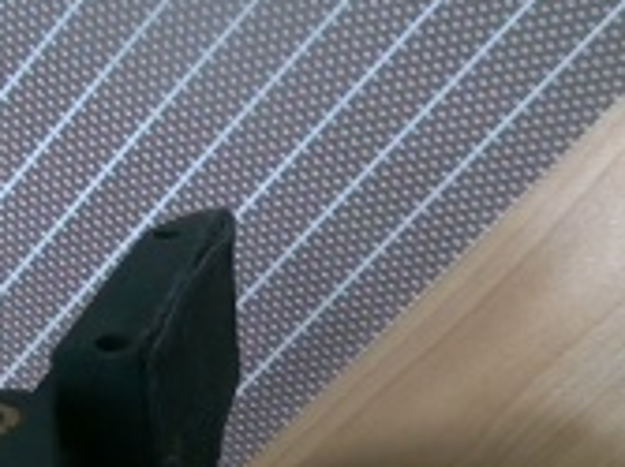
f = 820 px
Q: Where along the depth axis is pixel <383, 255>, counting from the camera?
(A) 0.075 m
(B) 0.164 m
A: (B) 0.164 m
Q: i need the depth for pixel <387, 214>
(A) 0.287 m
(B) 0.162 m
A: (B) 0.162 m
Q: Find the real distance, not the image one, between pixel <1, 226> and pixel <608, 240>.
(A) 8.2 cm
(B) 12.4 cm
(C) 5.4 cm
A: (B) 12.4 cm
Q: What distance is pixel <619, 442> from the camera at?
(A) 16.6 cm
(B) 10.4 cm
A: (A) 16.6 cm
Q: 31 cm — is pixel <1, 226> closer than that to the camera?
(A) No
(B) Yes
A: (B) Yes
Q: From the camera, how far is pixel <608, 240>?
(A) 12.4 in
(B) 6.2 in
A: (B) 6.2 in
